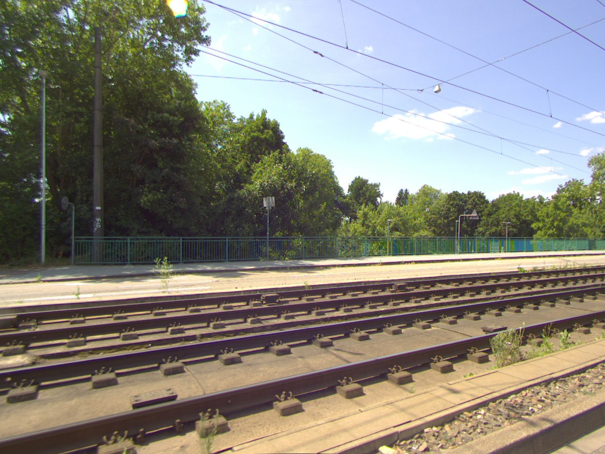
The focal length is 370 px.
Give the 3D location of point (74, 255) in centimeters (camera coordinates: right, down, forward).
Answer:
(-1081, 131, 1766)

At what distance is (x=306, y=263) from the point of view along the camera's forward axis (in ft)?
60.8

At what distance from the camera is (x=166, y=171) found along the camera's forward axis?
19690 millimetres

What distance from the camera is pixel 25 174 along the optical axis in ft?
65.5

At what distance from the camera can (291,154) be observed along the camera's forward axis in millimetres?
23204

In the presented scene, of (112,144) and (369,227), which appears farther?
(369,227)

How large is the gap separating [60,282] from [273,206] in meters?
12.7

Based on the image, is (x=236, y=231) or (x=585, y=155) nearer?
(x=236, y=231)

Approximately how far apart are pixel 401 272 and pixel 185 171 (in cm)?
1312

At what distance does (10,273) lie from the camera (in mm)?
13826

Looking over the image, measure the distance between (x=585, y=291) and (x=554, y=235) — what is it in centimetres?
4154

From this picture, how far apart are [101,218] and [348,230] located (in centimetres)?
4376

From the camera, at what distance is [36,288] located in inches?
410

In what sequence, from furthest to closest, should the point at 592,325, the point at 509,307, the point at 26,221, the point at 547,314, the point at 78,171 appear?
the point at 78,171 > the point at 26,221 > the point at 509,307 > the point at 547,314 > the point at 592,325

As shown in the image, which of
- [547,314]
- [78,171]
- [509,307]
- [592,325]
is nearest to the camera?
[592,325]

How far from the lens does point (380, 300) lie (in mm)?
8190

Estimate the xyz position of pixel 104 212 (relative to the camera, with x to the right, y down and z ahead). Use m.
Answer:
(-10.60, -0.72, 20.01)

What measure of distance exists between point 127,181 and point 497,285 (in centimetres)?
2004

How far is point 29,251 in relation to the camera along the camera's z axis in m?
18.7

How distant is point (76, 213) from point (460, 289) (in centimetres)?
1881

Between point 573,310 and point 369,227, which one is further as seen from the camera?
point 369,227

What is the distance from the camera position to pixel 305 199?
78.4 feet

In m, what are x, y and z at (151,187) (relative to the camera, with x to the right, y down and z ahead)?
(-8.69, -2.17, 21.47)
